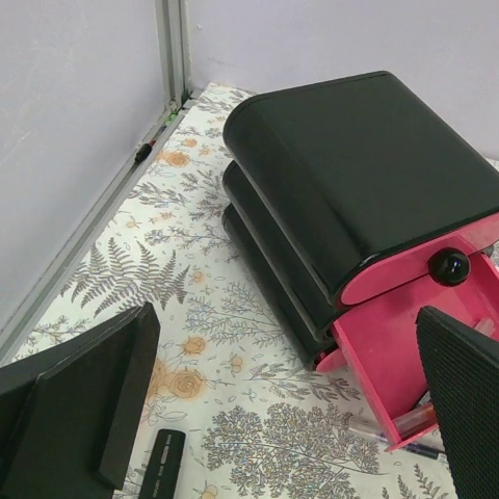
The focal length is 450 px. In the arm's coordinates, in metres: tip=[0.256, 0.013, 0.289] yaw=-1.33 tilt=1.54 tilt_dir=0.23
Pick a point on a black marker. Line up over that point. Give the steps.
Black marker: at (161, 472)
Where the gripper would land: (244, 484)
Offset right in the image ≈ -0.067 m
Offset up in the image ≈ 0.005 m
Image right, in the arm's axes = (cos(yaw), sin(yaw)) = (cos(-1.33), sin(-1.33)) = (0.238, -0.971)
Image up, in the arm's axes = (-sin(yaw), cos(yaw)) = (0.971, 0.238)
Move = offset right × image right + offset up × image up = -0.067 × (0.238, -0.971) + 0.005 × (0.971, 0.238) = (-0.011, 0.066) m
Target = tip + move = (0.256, 0.013) + (-0.011, 0.066) = (0.245, 0.079) m
Distance to move = √((-0.011)² + 0.066²) = 0.067 m
Lined up to begin with (within 0.02 m)? 0.067 ≥ 0.02, so no
